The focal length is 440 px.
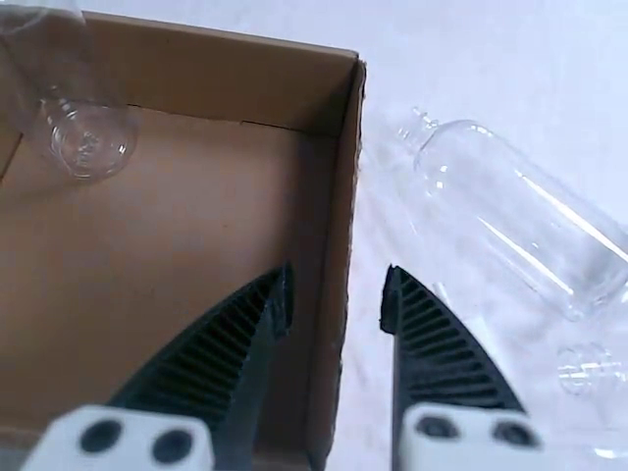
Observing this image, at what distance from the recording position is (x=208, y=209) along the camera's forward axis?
0.679 ft

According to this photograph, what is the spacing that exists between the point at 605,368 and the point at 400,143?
0.458ft

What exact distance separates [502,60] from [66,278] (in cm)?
26.1

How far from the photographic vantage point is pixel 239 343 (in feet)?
0.339

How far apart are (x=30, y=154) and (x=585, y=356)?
0.269 m

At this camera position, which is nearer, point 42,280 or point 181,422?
point 181,422

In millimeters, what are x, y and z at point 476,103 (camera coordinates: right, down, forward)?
(86, -75, 250)

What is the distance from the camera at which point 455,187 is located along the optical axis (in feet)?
0.736

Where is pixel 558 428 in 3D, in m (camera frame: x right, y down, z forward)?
(0.095, 0.078, 0.179)

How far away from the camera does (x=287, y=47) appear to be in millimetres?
176

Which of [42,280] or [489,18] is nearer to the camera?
[42,280]

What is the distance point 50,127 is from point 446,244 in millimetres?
196

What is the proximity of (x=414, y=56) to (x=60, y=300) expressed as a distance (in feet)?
0.734

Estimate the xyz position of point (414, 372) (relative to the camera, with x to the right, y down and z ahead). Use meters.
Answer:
(0.019, 0.029, 0.095)

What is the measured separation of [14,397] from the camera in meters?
0.167

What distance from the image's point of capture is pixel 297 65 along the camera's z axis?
18.4cm

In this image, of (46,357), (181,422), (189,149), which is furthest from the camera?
(189,149)

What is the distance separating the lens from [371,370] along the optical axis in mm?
184

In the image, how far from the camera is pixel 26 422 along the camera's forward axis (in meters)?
0.164

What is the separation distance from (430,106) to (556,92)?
79 millimetres

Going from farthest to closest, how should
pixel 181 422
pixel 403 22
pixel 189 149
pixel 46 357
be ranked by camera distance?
1. pixel 403 22
2. pixel 189 149
3. pixel 46 357
4. pixel 181 422

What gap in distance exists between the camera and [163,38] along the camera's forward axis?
0.590 feet

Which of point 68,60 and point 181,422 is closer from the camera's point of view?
point 181,422
